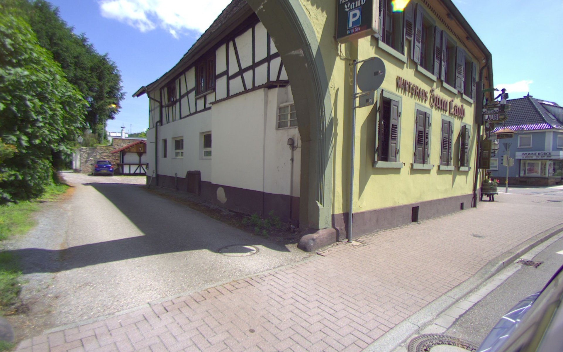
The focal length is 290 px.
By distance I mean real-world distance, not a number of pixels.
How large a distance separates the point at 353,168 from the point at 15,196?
28.9 feet

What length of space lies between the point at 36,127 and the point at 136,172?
24.6 metres

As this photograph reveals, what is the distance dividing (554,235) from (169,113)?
15.0 m

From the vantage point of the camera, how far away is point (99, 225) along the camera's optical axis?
6032mm

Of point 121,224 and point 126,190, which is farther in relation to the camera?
point 126,190

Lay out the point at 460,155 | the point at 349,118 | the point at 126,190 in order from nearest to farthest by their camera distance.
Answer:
the point at 349,118 < the point at 460,155 < the point at 126,190

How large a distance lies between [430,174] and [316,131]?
499 cm

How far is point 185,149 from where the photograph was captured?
12.4m

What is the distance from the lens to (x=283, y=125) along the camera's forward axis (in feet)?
22.2

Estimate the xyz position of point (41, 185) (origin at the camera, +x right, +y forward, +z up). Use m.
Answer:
(-8.21, 10.11, -0.43)

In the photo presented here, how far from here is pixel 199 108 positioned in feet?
37.5

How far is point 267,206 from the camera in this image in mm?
7032

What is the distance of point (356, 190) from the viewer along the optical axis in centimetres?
570

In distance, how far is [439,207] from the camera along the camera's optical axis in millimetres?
8877

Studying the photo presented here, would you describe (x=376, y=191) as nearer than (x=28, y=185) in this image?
Yes

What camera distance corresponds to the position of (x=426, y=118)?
790cm

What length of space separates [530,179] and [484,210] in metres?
32.9

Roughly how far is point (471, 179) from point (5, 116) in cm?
1503

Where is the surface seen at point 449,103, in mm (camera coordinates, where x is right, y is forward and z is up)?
(5341, 9021, 2070)

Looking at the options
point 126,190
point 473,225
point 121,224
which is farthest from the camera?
point 126,190

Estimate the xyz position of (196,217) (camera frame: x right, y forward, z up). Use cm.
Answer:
(-198, 712, -106)

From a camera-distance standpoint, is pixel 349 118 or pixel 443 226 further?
pixel 443 226

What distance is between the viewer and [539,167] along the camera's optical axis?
34.2m
